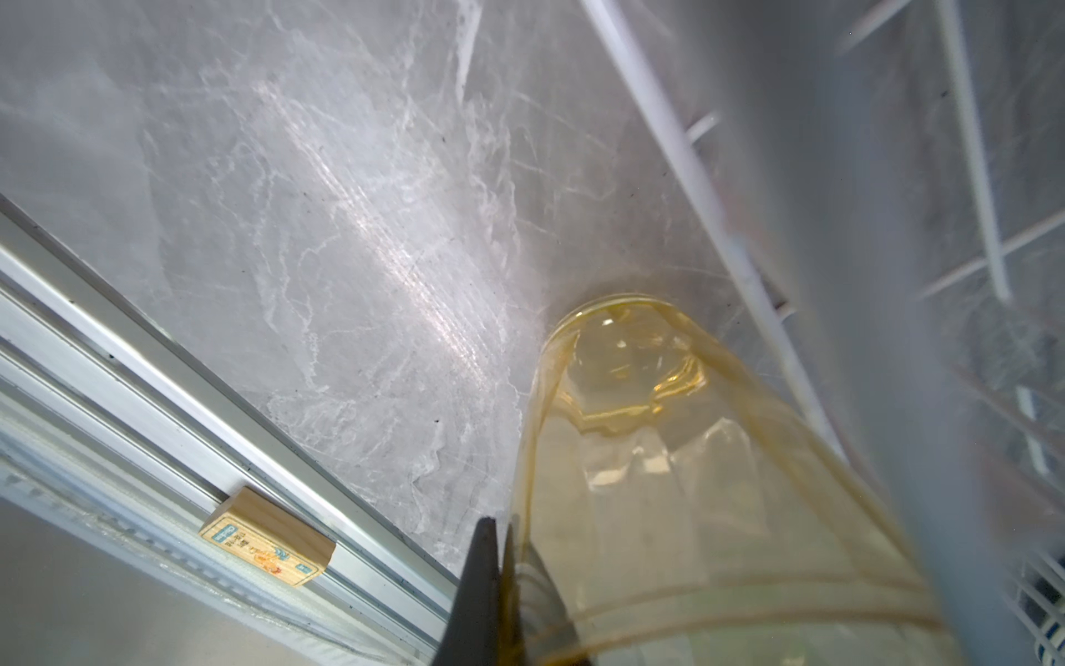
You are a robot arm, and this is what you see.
> What's the wooden block's width in centimetres?
approximately 3.1cm
> Determine the length of the wooden block. In centimetres, please.
approximately 6.2cm
> Quick one: depth of the wooden block in centimetres?
approximately 18.8cm
